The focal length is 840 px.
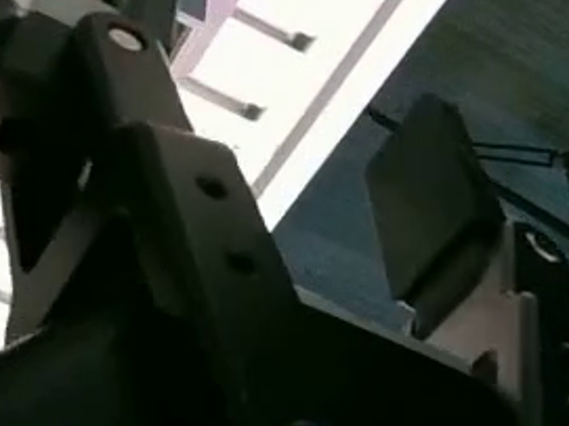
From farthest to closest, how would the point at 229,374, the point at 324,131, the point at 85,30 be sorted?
the point at 324,131, the point at 85,30, the point at 229,374

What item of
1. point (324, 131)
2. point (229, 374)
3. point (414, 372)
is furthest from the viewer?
point (324, 131)

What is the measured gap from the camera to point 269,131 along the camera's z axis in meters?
0.37

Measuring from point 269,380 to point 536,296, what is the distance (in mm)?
51

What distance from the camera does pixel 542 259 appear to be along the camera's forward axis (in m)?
0.12

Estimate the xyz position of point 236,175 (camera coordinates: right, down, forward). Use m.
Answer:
(-0.005, -0.004, 0.094)

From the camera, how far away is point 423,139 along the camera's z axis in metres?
0.15

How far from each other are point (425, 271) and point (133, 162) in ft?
0.21

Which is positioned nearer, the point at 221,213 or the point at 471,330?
the point at 221,213

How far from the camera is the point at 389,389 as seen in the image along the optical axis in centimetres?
8.8

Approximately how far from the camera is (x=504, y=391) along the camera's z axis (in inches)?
3.78

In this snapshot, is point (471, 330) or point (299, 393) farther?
point (471, 330)

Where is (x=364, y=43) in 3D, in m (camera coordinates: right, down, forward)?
(0.033, -0.070, 0.342)

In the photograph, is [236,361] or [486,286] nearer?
[236,361]

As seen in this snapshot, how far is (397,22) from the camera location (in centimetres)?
33.6

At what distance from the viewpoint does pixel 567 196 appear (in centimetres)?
134.1

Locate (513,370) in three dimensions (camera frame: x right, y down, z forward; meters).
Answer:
(0.026, 0.017, 0.098)

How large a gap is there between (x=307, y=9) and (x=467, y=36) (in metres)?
1.00

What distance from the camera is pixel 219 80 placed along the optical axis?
35.1 centimetres

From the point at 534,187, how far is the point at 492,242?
1.29 m

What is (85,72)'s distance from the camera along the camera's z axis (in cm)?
10.6

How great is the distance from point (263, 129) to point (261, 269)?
0.29 m

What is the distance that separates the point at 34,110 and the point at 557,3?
4.135 feet
